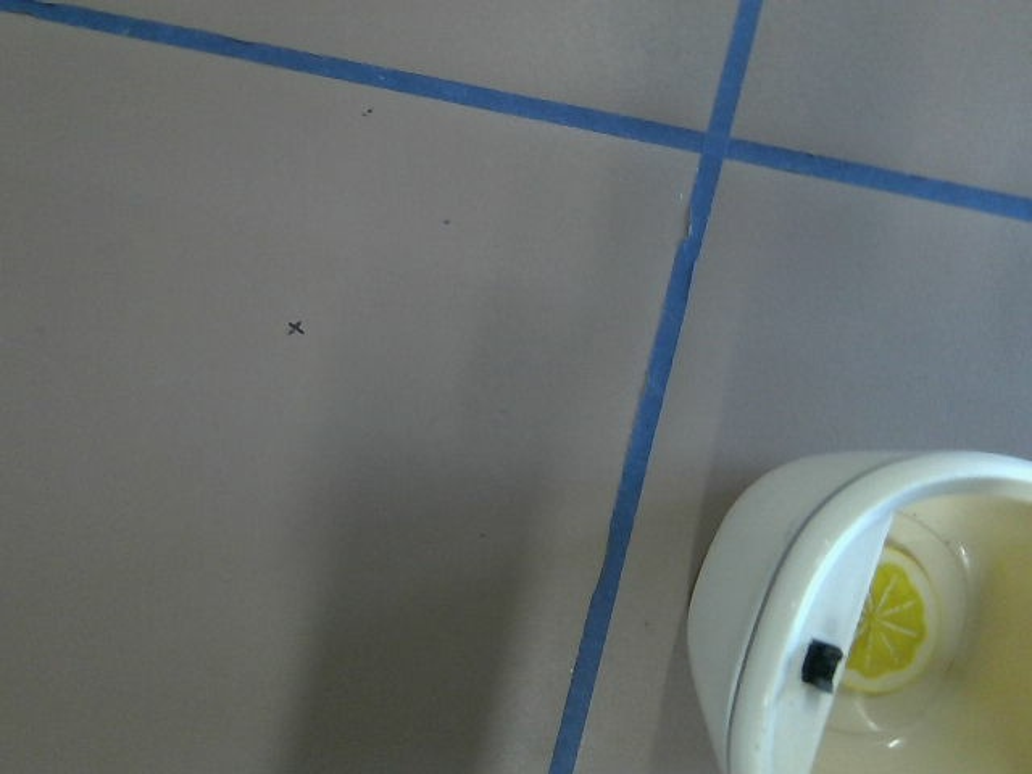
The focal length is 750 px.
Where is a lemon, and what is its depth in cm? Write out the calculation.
Position in the image: (890, 653)
Edges: (878, 692), (917, 563)
Apparent size = sqrt((917 - 878)**2 + (692 - 563)**2) = 135 px
True size ~ 5.7 cm
Distance from the camera = focal length * true size / apparent size = 750 * 5.7 / 135 = 31.7 cm
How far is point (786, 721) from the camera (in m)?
0.198
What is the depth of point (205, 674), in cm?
34.1
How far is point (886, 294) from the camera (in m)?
0.328
